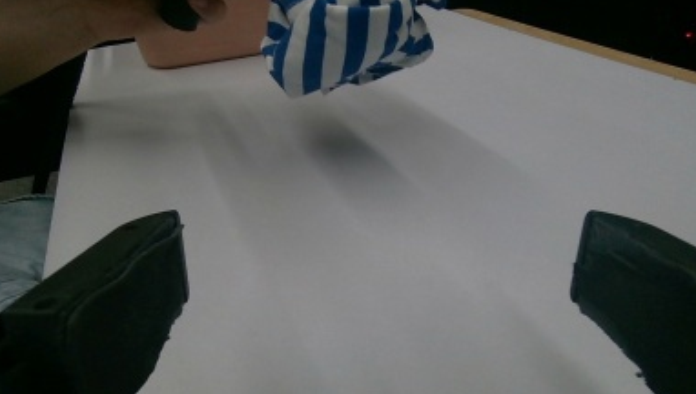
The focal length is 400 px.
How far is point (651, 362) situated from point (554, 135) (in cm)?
24.9

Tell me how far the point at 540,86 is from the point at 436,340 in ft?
0.94

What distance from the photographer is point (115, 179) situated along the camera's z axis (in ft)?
0.83

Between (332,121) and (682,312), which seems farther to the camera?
(332,121)

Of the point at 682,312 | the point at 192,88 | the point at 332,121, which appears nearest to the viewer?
the point at 682,312

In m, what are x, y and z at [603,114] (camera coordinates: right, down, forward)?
(0.202, -0.065, 0.312)

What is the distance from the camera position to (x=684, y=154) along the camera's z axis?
26.3 centimetres

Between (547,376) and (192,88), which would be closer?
(547,376)

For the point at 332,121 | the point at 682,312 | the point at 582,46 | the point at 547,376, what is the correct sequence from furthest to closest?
1. the point at 582,46
2. the point at 332,121
3. the point at 547,376
4. the point at 682,312

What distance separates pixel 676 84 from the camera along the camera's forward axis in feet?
1.16

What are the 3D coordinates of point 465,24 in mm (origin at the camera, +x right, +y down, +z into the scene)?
(156, -229, 527)

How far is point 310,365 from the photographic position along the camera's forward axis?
149mm

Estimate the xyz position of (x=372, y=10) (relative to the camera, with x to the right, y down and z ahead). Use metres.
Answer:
(0.013, -0.096, 0.202)

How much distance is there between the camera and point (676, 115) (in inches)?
12.04

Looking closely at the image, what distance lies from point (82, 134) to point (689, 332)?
0.36 metres

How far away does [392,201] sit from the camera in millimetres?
228

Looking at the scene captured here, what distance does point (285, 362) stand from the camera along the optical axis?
0.15 m

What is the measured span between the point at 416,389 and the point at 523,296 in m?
0.07

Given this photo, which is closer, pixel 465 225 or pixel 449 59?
pixel 465 225

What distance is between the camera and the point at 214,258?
0.20 metres

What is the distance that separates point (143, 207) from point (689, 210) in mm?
305

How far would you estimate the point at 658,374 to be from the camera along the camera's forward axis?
0.07 m

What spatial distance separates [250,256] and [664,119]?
321 millimetres
